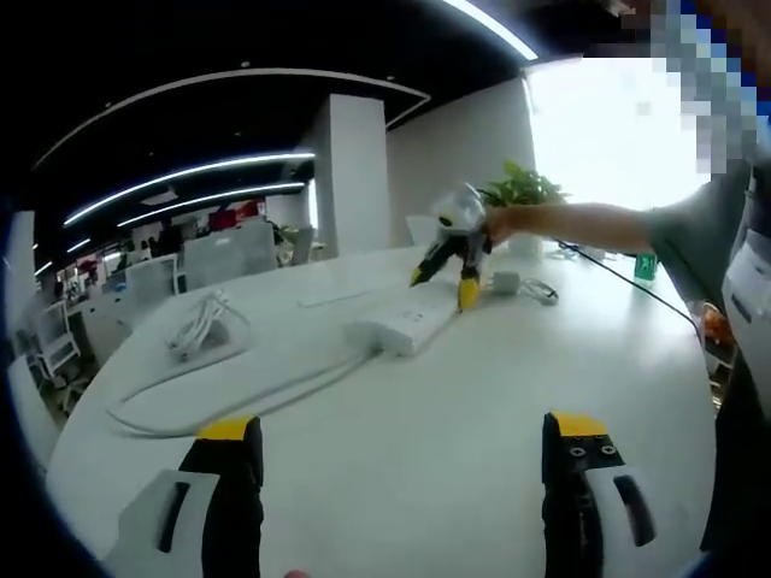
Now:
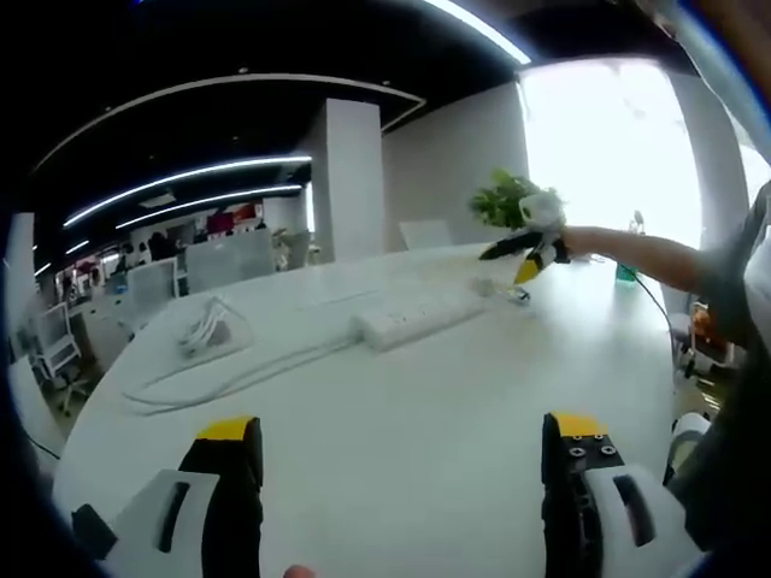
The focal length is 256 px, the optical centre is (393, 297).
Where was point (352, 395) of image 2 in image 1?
[369, 414]
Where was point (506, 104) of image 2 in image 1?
[512, 100]
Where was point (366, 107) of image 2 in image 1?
[370, 103]
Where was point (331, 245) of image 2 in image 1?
[335, 241]
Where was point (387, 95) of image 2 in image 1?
[391, 91]
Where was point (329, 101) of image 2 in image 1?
[332, 97]
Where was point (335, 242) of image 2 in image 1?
[339, 239]
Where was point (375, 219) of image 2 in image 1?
[379, 216]
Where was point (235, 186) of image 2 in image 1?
[237, 183]
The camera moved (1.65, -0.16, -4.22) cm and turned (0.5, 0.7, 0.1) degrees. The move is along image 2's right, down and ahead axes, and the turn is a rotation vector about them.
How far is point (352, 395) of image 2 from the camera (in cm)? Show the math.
Same point in image 1: (369, 414)
Lens distortion: too large to triangulate
Depth ≈ 20.4 cm
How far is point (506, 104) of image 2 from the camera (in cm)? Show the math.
Same point in image 1: (512, 100)
Lens distortion: too large to triangulate
Depth ≈ 174.8 cm
